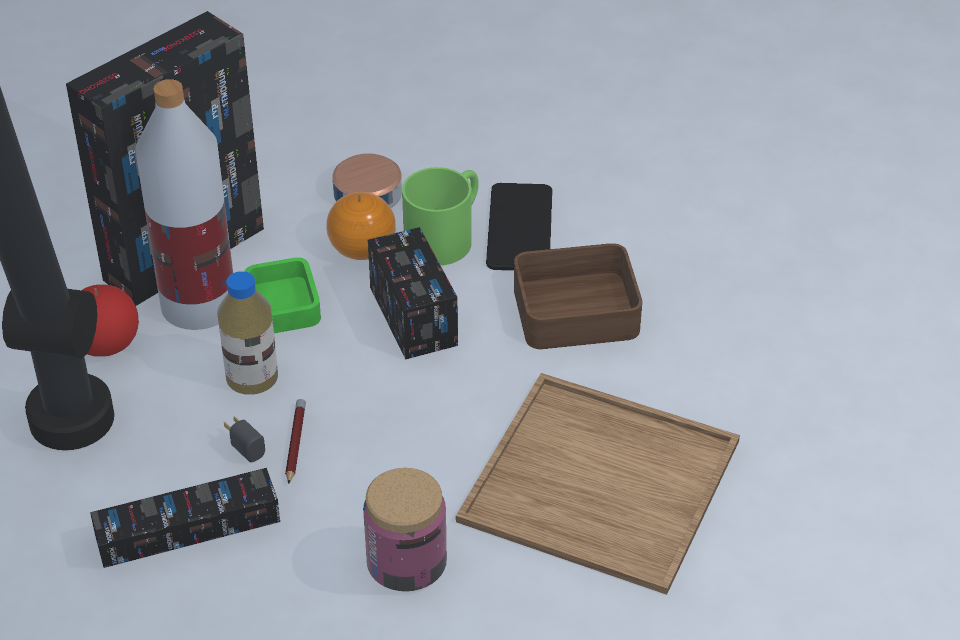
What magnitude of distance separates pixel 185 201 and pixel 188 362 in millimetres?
199

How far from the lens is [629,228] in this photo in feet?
7.470

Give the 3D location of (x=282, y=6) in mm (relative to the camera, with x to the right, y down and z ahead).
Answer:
(-277, -440, 2623)

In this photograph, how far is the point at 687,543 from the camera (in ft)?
6.248

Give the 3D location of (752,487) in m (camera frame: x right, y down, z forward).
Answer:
(0.288, 0.177, 1.973)

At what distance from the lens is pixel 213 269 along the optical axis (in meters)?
2.097

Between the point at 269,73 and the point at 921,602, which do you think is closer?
the point at 921,602

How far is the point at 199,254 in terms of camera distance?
81.58 inches

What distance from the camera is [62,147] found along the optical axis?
239.2cm

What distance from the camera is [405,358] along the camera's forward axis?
6.922ft

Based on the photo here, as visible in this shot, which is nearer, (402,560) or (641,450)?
(402,560)

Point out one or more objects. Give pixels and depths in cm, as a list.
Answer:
- tray (600, 482): 197.4 cm

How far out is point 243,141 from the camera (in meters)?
2.167

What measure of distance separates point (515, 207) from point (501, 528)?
1.687ft

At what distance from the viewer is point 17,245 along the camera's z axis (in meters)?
1.800

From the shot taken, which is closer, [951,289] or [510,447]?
[510,447]

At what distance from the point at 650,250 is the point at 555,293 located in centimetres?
14.1

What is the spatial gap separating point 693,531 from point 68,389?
672 millimetres
